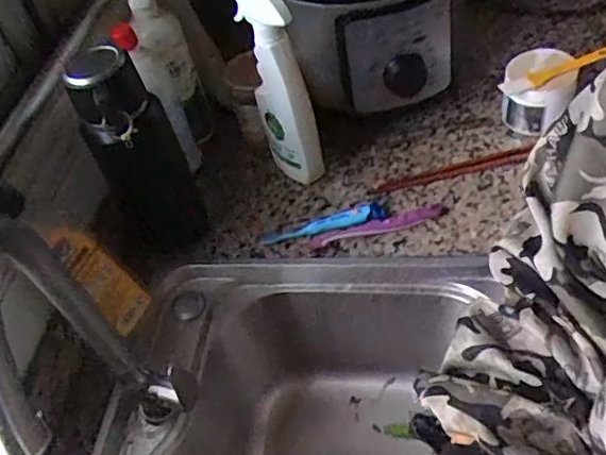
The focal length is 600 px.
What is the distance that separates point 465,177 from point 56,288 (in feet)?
1.523

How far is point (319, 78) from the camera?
694mm

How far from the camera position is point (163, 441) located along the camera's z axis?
1.854ft

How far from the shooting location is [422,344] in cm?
69.3

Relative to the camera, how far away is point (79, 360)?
0.596 metres

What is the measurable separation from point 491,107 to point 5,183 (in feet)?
1.830

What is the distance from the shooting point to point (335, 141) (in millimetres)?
740

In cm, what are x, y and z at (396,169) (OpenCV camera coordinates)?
(11.2, -6.9, 72.0)

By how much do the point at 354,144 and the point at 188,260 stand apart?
9.82 inches

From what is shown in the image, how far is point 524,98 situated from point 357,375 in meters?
0.378

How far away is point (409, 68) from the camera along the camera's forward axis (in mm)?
670

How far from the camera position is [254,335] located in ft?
2.272

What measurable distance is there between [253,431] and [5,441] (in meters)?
0.485

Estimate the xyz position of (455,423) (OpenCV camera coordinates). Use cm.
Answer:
(8.6, 11.0, 33.8)

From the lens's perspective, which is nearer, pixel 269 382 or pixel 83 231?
pixel 83 231

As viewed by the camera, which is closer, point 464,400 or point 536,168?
point 464,400

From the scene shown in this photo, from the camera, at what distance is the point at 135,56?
64.9cm

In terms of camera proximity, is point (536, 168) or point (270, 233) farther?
point (270, 233)

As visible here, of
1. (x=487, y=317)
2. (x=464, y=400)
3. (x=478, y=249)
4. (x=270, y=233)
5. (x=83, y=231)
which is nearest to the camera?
(x=464, y=400)

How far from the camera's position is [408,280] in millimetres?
627

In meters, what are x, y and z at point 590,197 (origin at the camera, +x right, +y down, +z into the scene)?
(0.158, -0.017, 0.330)

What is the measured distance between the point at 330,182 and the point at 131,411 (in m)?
0.334

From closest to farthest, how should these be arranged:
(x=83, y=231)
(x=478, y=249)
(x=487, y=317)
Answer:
(x=487, y=317), (x=83, y=231), (x=478, y=249)
